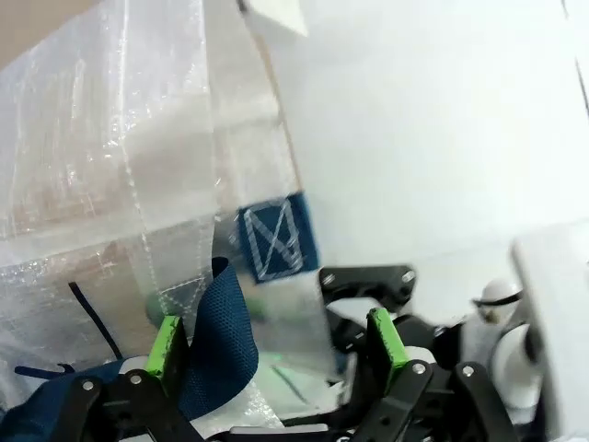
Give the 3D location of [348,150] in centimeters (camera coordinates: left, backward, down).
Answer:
(-20.8, -141.7, -38.4)

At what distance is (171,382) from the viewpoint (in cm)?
10.3

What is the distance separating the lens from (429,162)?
1.33 m

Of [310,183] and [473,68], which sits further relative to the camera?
[310,183]

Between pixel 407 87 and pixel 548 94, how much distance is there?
637mm

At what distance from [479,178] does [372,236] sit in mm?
567

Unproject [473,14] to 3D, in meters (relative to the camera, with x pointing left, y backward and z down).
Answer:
(-0.703, -1.012, -0.912)

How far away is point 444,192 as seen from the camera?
1.37 meters

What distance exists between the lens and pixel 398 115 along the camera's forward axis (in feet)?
4.24

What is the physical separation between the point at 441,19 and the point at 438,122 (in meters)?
0.45

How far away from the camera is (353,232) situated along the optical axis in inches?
61.23

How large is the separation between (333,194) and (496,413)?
1.47 meters

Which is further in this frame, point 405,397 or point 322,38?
point 322,38

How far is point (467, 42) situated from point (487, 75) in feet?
0.51

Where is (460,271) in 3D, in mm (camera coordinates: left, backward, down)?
(-737, -1414, 154)

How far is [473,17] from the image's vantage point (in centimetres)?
102.0

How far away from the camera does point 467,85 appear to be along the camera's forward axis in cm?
115.6

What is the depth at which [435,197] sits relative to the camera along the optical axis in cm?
138.7

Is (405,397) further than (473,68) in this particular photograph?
No

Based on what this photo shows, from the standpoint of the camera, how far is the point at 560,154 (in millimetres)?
1119

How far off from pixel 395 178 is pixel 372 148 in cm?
16.4
